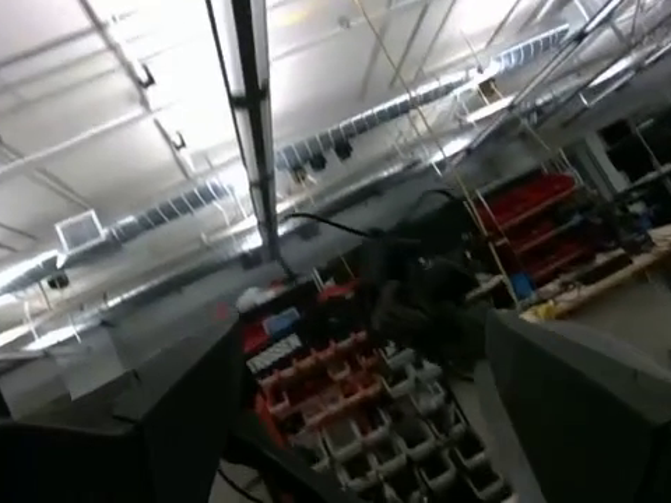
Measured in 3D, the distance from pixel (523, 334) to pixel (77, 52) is 297 cm.
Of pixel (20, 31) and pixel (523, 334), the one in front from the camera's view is pixel (523, 334).
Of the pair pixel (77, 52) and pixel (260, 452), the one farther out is pixel (77, 52).
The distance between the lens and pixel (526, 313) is 244 cm.
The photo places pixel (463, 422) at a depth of 227 cm.
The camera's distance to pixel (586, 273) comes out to 256 cm.
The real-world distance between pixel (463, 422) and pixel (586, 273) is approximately 110 cm.
